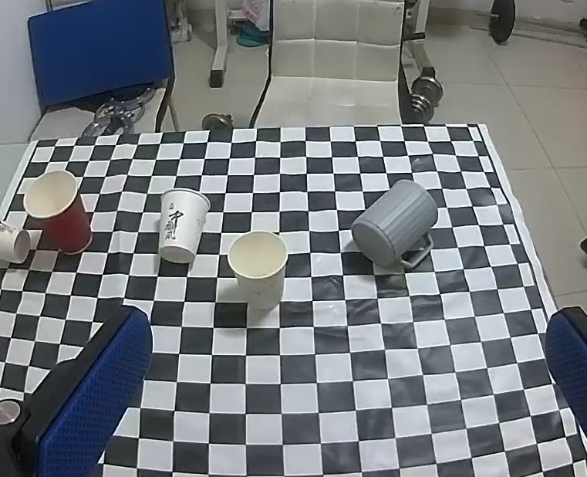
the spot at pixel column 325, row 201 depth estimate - 74 cm
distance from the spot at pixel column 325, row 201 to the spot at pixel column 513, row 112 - 166 cm
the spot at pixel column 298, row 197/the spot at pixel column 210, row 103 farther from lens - the spot at pixel column 210, row 103
